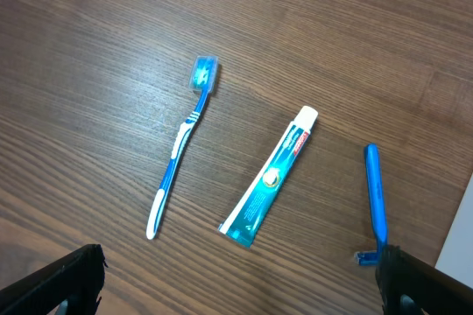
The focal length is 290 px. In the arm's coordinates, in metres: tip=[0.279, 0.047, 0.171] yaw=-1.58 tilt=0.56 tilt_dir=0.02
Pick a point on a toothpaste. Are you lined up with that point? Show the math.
Toothpaste: pixel (240, 226)
Going straight down, the gripper lands at: (244, 213)
Offset right in the image ≈ -0.004 m
Offset up in the image ≈ -0.012 m
Image right, in the arm's axes = (cos(yaw), sin(yaw)) = (cos(-1.58), sin(-1.58)) = (-0.009, -1.000)
Image up, in the arm's axes = (-sin(yaw), cos(yaw)) = (1.000, -0.009)
Move = offset right × image right + offset up × image up = -0.004 × (-0.009, -1.000) + (-0.012) × (1.000, -0.009) = (-0.012, 0.004) m
Target = tip + move = (0.279, 0.047) + (-0.012, 0.004) = (0.267, 0.051) m
Length of the move = √((-0.012)² + 0.004²) = 0.013 m
Lined up (within 0.02 m)? 0.013 < 0.02, so yes
